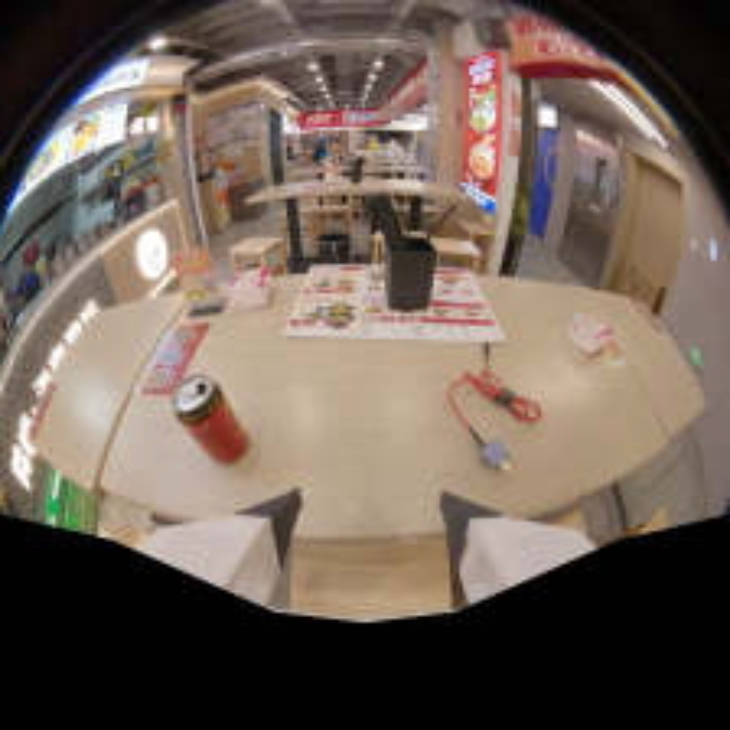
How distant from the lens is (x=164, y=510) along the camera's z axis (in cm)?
26.8

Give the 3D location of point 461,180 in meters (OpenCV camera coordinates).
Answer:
(0.957, -1.861, 2.275)

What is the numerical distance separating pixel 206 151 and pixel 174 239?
2168 millimetres

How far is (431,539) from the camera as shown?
297 millimetres

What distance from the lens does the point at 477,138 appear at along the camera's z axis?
1.678 meters

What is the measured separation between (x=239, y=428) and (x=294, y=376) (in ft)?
0.451

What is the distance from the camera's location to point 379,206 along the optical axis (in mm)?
472

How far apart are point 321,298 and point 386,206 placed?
9.45 inches

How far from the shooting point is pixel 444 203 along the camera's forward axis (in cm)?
241.9

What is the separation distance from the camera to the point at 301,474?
1.071 ft

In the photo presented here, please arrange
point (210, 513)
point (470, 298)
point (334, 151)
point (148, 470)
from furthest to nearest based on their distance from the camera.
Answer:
point (334, 151), point (470, 298), point (148, 470), point (210, 513)

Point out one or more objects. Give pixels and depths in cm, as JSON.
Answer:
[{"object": "small sign card", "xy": [197, 278], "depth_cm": 54.2}, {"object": "printed menu mat", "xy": [366, 324], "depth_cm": 53.5}, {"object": "small grey adapter", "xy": [496, 457], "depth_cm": 31.2}, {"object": "pale wooden table", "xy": [350, 448], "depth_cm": 35.4}, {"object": "red leaflet", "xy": [174, 356], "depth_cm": 47.8}, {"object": "black utensil holder", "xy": [408, 272], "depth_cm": 50.9}]

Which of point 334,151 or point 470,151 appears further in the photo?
point 334,151

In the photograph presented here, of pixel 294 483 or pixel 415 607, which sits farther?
pixel 415 607

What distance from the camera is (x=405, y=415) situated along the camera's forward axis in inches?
15.33

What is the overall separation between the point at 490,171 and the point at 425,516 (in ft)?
7.842

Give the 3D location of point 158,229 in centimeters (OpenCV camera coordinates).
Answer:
(-184.4, -122.5, 178.7)

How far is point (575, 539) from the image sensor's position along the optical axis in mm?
61
